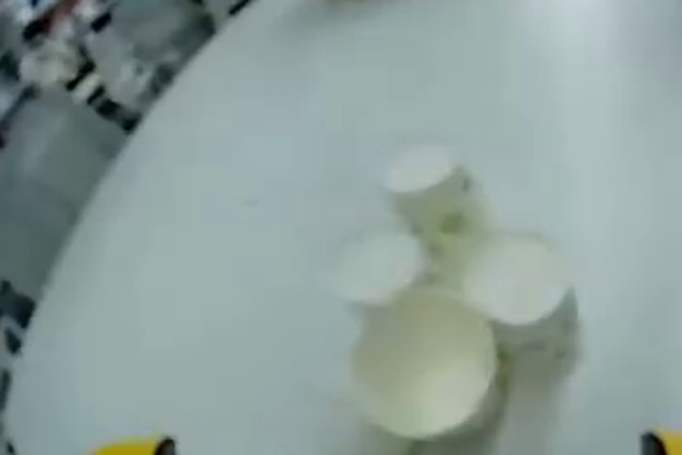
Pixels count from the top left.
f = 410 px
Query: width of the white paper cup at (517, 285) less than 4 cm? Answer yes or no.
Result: No
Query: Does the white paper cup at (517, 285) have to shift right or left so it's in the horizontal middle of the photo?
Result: Left
